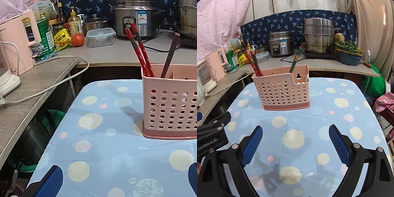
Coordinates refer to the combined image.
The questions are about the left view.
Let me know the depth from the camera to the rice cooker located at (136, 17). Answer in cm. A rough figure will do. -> 72 cm
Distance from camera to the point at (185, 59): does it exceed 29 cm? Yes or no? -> Yes
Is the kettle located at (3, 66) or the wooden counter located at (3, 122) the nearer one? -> The wooden counter
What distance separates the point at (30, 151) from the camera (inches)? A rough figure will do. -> 20 in
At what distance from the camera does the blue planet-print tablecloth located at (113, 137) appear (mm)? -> 338 mm
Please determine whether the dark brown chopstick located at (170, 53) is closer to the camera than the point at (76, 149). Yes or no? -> Yes
